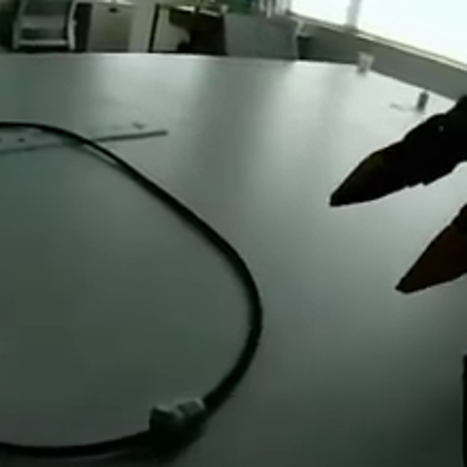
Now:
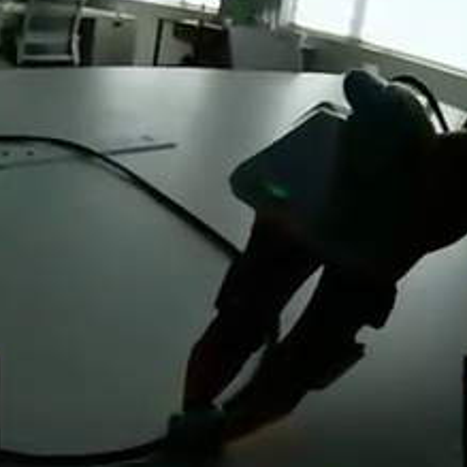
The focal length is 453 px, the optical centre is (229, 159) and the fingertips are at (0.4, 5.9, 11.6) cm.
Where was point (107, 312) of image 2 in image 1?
[96, 301]
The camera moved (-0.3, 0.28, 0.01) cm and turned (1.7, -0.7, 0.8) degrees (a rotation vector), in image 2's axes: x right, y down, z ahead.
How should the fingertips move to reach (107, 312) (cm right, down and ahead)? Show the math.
Match in image 1: (96, 301)
Lens distortion: too large to triangulate
Estimated depth ≈ 31.7 cm
Right of the camera ≈ -9.1 cm
Down from the camera ≈ 11.4 cm
From the fingertips = (right, down, depth) − fingertips = (-9.1, 11.4, 31.7) − (0.4, 5.9, 11.6) = (-9.5, 5.5, 20.1) cm
If I closed now, would that point be between the fingertips? no
